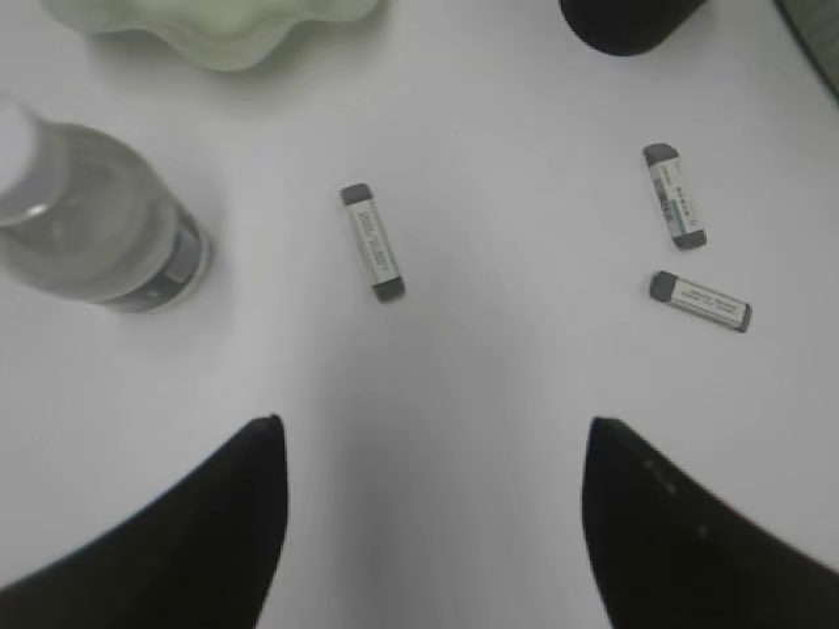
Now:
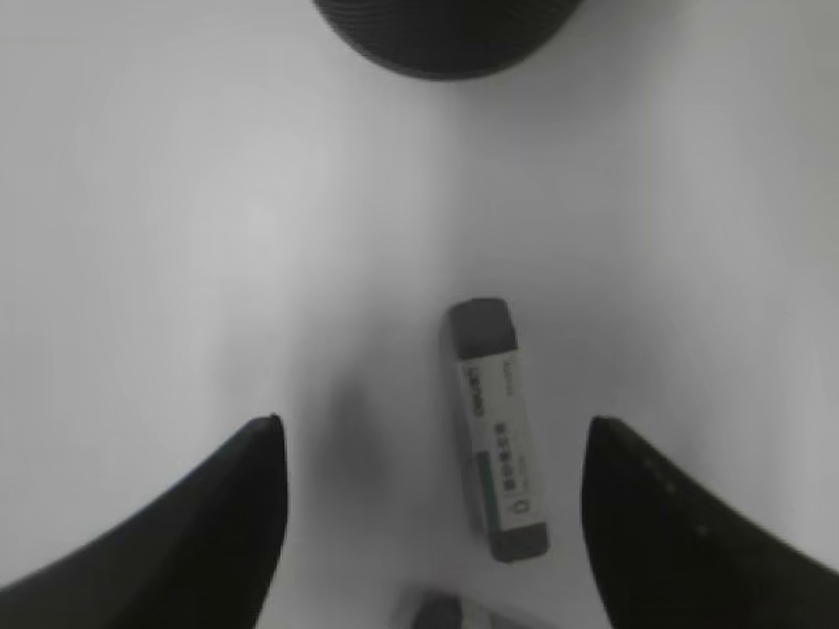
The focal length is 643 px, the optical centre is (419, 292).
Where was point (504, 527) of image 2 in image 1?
[687, 232]
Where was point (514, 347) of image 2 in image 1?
[677, 156]
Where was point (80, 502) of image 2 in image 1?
[500, 241]
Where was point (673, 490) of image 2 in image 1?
on the gripper
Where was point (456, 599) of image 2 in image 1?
[667, 278]
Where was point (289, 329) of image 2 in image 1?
[578, 159]
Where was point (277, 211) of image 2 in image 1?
[568, 109]
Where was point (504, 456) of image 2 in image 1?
[682, 201]
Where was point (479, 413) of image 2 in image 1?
[668, 184]
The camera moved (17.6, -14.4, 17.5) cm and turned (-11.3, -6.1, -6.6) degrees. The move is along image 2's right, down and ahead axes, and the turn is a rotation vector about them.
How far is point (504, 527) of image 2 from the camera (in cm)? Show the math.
In image 1: (687, 232)
Lens distortion: small
Without the rotation = (687, 232) rotated by (11.3, 6.1, 6.6) degrees = (796, 132)
Parallax in y = 132 - 527 = -395 px
Pixels from centre = 132 - 292 = -160 px
Depth = (focal length * move down - pixels from centre * move ahead) / parallax = (643 * (-14.4) - (-160) * 17.5) / (-395) = (-9259.2 - (-2800)) / (-395) = -6459.2 / (-395) = 16.4 cm
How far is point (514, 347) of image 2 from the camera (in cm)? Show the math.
In image 1: (677, 156)
Lens distortion: small
Without the rotation = (677, 156) rotated by (11.3, 6.1, 6.6) degrees = (803, 44)
Parallax in y = 44 - 347 = -303 px
Pixels from centre = 44 - 292 = -248 px
Depth = (focal length * move down - pixels from centre * move ahead) / parallax = (643 * (-14.4) - (-248) * 17.5) / (-303) = (-9259.2 - (-4340)) / (-303) = -4919.2 / (-303) = 16.2 cm
